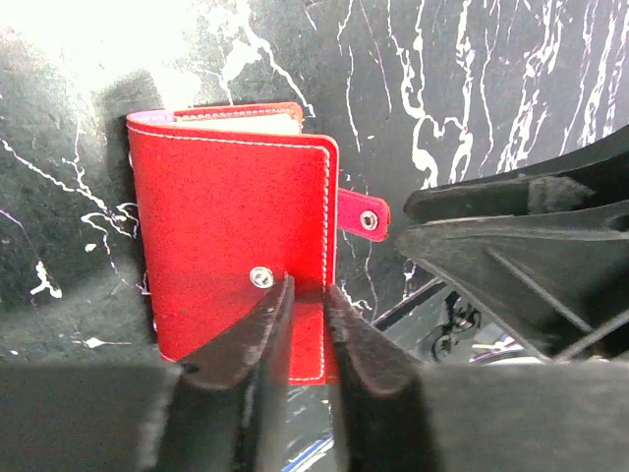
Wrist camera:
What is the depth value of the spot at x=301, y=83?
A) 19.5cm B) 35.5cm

A)

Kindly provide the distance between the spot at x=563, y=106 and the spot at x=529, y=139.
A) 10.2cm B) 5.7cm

B)

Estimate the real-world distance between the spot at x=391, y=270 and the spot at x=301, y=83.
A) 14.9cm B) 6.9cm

A)

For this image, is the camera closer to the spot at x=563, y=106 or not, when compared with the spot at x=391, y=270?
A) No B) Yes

A)

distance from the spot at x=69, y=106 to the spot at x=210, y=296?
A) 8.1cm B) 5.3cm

A)

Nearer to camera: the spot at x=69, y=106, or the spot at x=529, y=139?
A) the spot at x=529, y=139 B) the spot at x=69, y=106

B)

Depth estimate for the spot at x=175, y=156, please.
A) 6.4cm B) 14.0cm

B)

